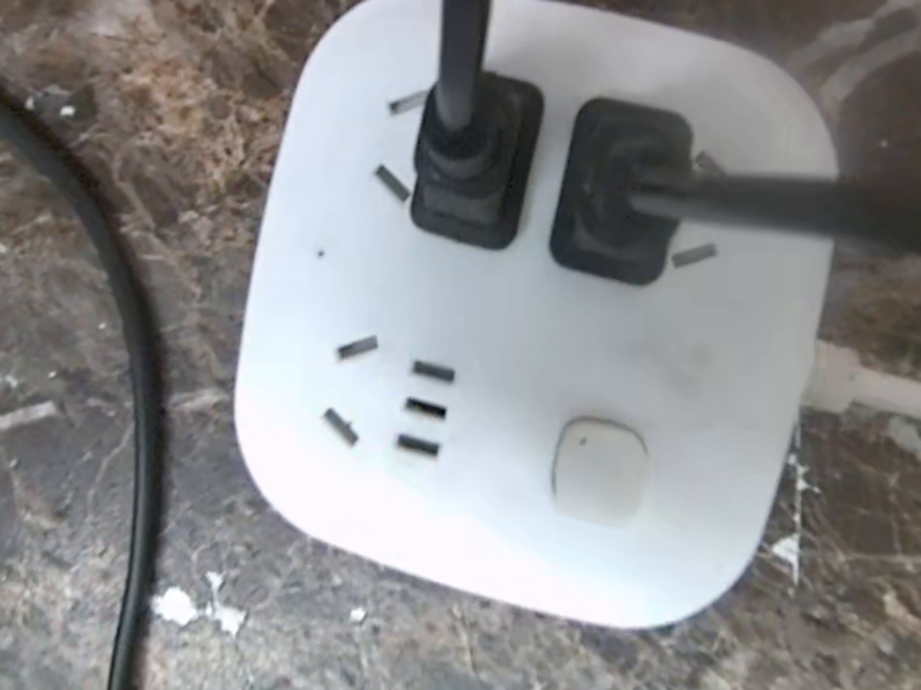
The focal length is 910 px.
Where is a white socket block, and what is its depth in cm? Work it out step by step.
Position in the image: (513, 426)
Edge pixels: (260, 236), (808, 367)
Apparent span = √((808 − 260)² + (367 − 236)²) = 563 px
Real span ≈ 9.7 cm
Depth = focal length × real span ÷ apparent span = 910 × 9.7 ÷ 563 = 15.7 cm
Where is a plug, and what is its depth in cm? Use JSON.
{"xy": [630, 144], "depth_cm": 14.8}
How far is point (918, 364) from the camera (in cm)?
17.7
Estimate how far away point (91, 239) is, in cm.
19.7
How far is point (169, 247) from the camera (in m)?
0.198
